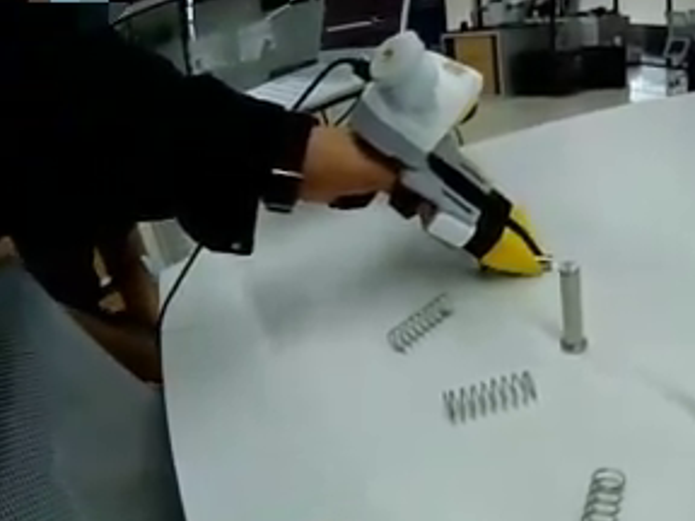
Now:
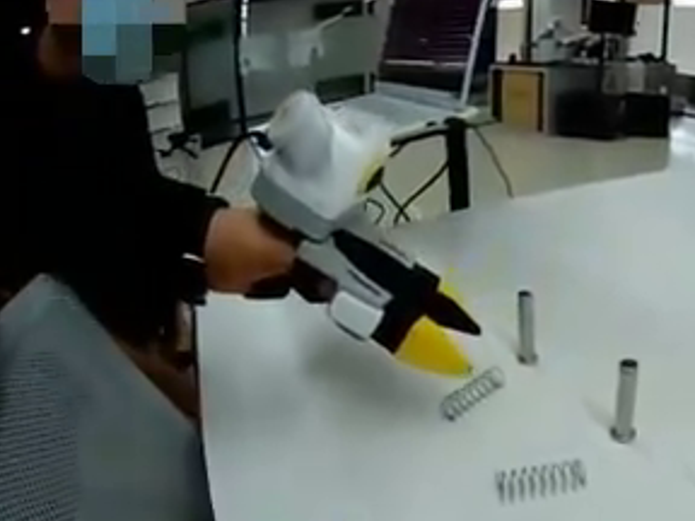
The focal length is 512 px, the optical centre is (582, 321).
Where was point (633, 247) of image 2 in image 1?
[583, 176]
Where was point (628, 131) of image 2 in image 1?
[586, 84]
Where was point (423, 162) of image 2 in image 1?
hidden
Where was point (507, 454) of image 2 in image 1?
[456, 375]
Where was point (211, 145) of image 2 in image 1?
hidden
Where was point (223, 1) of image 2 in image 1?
[167, 6]
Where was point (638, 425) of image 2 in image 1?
[589, 335]
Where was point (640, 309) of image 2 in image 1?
[591, 230]
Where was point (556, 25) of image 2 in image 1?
out of view
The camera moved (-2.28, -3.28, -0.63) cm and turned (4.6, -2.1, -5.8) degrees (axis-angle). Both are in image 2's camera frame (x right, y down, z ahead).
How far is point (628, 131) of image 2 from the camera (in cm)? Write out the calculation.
Match in image 1: (586, 84)
Lens distortion: too large to triangulate
Depth: about 506.5 cm
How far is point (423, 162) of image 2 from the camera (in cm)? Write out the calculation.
Match in image 1: hidden, so can't triangulate
Depth: about 360.3 cm
